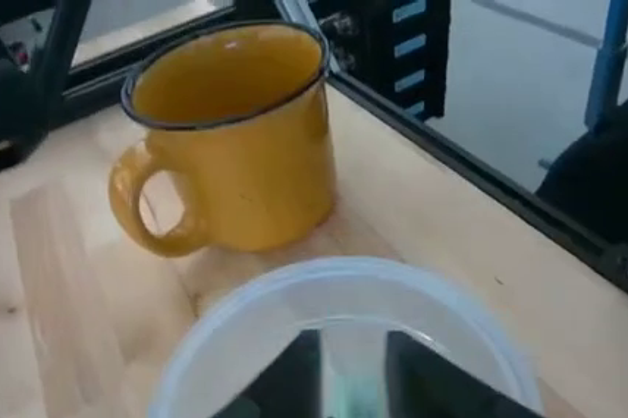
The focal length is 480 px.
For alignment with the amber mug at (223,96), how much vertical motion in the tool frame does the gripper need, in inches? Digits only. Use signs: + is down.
-2.2

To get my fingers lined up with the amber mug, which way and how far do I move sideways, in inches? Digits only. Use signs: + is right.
-2.5

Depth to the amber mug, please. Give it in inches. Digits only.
11.3

